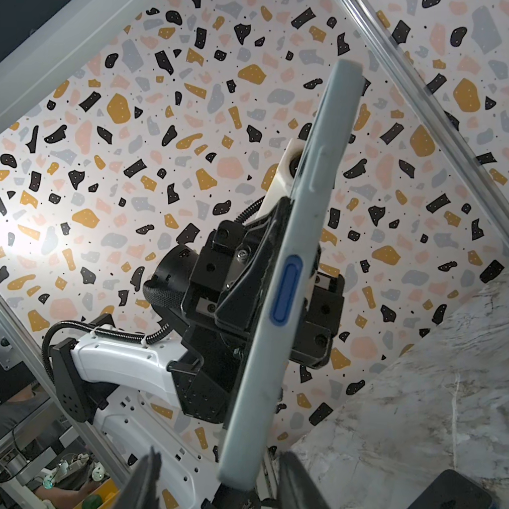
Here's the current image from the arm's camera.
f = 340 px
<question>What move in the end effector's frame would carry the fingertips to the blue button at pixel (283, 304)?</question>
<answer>right by 2.0 cm, up by 3.7 cm and forward by 2.3 cm</answer>
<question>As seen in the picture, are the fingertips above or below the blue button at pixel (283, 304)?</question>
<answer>below</answer>
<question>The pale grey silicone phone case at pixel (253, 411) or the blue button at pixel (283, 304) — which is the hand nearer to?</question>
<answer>pale grey silicone phone case</answer>
